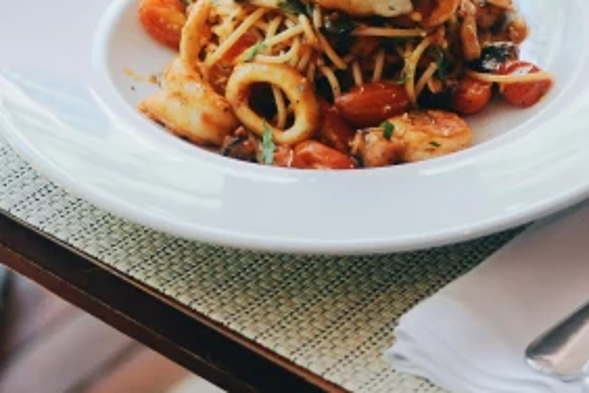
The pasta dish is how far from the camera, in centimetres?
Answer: The camera is 107 cm from the pasta dish.
